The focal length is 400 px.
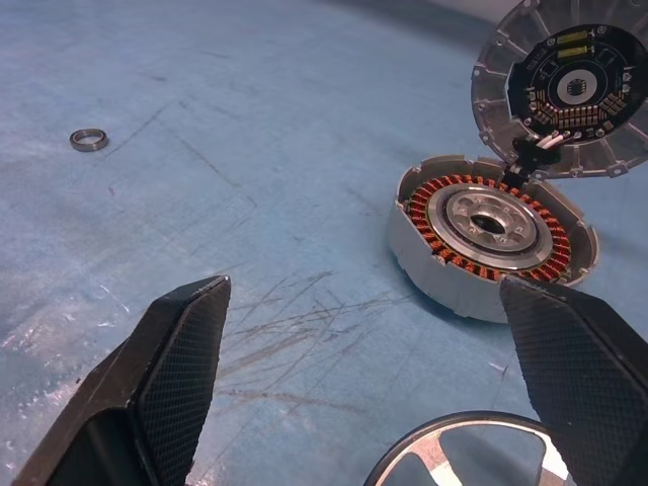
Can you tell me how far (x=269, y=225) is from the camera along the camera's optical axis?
0.710 feet

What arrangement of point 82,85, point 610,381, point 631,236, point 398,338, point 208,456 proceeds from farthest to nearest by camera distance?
point 82,85, point 631,236, point 398,338, point 208,456, point 610,381

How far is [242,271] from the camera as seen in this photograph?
19.3cm

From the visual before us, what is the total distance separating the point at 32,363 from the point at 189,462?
11.3cm

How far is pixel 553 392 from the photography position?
8.2cm

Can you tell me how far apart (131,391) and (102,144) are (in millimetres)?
232

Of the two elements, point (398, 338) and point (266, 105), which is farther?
point (266, 105)

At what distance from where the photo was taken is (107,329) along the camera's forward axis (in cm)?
16.5

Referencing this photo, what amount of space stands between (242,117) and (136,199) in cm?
10.6

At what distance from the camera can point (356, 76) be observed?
0.354 meters

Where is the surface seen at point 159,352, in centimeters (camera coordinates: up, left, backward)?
(-1.9, 2.7, -6.8)

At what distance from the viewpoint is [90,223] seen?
0.665 feet

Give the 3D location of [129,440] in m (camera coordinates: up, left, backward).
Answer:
(-0.030, 0.029, -0.060)

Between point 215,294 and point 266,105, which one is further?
point 266,105

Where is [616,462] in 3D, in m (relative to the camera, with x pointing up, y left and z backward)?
(-0.036, -0.049, -0.066)

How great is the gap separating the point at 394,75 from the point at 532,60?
7.51 inches

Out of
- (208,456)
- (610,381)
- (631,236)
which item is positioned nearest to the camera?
(610,381)

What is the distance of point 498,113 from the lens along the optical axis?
0.683ft

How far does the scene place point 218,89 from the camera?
0.311m

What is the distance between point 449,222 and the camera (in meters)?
0.192

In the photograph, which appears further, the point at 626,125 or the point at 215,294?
the point at 626,125

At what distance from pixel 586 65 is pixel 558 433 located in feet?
0.568

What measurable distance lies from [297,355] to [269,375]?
14 millimetres
